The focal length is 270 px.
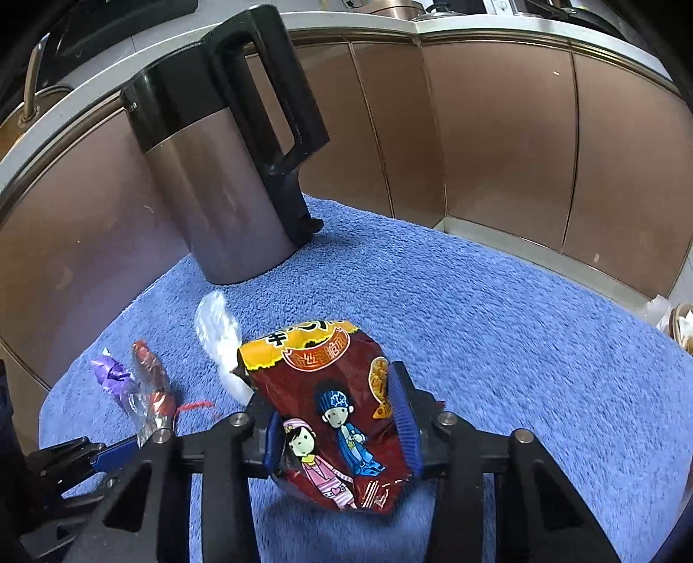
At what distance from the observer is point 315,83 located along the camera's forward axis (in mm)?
383

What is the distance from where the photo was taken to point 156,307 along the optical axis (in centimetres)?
27.6

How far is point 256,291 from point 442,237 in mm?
175

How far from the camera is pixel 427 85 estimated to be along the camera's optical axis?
0.569 m

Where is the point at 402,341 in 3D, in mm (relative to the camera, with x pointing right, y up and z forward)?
(37, -25, 157)

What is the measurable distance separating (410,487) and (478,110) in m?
0.838

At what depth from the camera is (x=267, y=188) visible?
22.0 centimetres

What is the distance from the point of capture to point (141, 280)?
333mm

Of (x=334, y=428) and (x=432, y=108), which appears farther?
(x=432, y=108)

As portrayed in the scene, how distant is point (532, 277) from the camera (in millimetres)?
160

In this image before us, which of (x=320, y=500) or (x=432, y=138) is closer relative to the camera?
(x=320, y=500)

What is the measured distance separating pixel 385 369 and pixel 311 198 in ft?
0.964

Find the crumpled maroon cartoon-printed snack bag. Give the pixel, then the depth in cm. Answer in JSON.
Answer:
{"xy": [329, 416], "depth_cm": 10.4}

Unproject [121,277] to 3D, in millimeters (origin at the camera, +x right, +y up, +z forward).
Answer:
(-339, 36, 305)

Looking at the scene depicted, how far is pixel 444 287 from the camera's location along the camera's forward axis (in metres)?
0.178

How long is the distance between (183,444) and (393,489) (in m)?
0.082

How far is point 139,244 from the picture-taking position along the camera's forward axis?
12.20 inches

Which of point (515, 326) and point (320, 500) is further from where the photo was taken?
point (515, 326)
